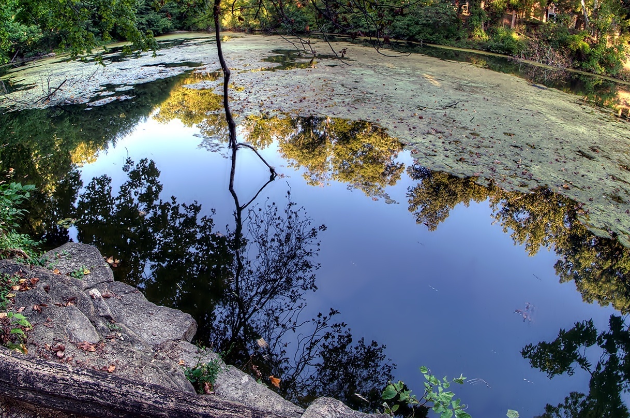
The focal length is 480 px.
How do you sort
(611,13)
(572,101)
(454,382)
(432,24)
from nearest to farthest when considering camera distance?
(454,382) < (572,101) < (611,13) < (432,24)

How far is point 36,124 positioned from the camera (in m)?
9.81

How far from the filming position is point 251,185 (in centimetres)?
758

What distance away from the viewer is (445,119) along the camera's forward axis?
35.0ft

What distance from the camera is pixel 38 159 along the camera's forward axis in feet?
26.4

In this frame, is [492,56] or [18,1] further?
[492,56]

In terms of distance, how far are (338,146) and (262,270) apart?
13.4 ft

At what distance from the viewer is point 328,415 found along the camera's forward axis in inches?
131

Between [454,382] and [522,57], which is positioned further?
[522,57]

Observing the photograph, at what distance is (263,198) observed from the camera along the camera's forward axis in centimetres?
726

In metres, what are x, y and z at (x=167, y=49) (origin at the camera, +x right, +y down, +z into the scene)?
(-6.69, -7.21, 20.43)

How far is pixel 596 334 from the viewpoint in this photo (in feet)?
17.2

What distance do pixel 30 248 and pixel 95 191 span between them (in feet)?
10.0

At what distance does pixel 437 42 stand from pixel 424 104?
15.7m

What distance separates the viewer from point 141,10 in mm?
26501

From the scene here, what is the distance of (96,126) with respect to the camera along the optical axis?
10074 mm

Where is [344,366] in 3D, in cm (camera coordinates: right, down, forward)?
(24, 139, 449)

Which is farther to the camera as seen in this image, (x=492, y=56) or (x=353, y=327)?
(x=492, y=56)

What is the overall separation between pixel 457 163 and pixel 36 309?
22.7ft

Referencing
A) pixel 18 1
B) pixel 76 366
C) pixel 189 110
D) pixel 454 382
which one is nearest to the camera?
pixel 76 366

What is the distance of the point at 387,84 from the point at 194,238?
944 centimetres

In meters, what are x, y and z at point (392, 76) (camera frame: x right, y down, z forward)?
(2.37, -4.18, 15.06)

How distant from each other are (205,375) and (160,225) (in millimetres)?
3408
